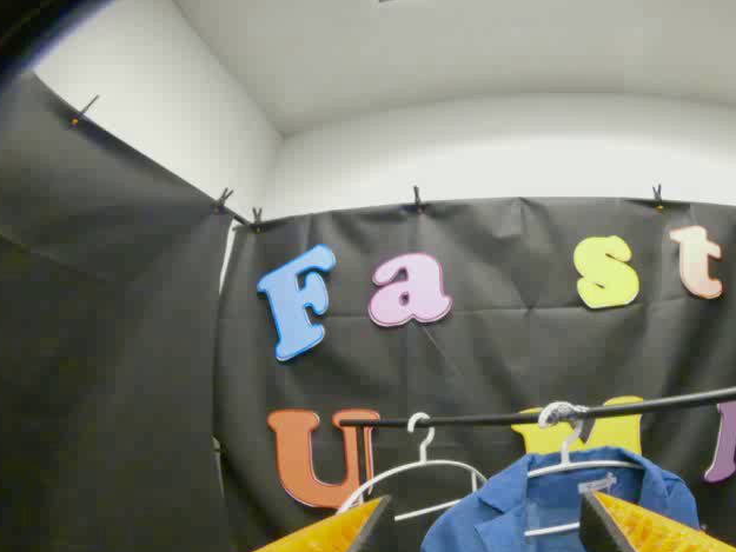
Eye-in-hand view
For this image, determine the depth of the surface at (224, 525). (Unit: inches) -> 28.9
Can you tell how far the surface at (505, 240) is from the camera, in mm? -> 992
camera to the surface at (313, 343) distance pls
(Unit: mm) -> 1000
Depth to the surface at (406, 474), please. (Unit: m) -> 0.753
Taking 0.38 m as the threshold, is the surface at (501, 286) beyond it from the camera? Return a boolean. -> True
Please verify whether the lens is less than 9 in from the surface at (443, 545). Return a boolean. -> False
